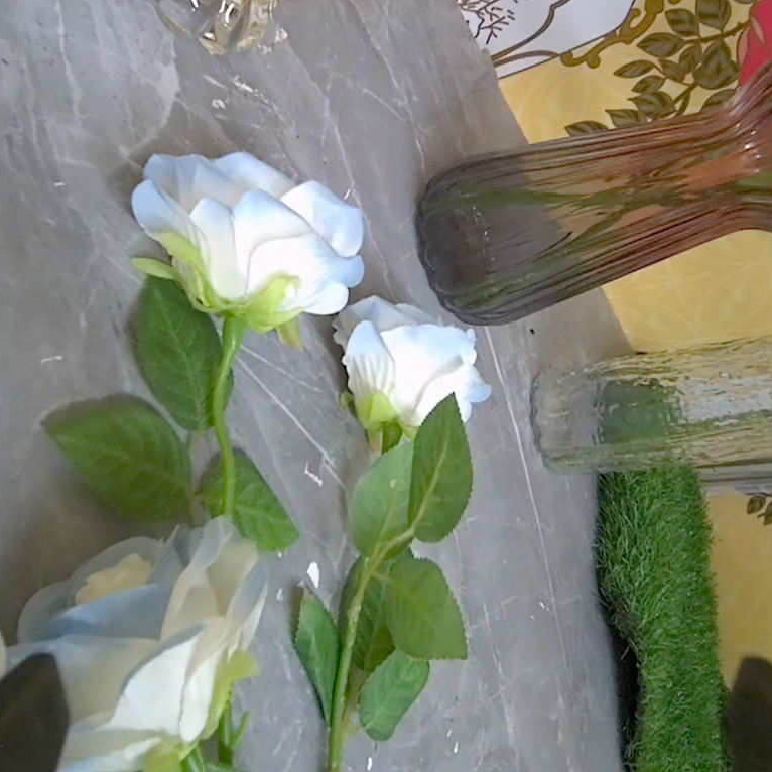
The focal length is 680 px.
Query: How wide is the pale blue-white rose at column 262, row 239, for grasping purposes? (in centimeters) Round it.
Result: 5 centimeters.
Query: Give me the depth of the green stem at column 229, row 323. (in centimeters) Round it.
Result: 26 centimeters.
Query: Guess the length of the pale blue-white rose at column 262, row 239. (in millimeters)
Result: 87 millimeters.
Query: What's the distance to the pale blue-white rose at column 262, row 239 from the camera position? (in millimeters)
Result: 237 millimeters.
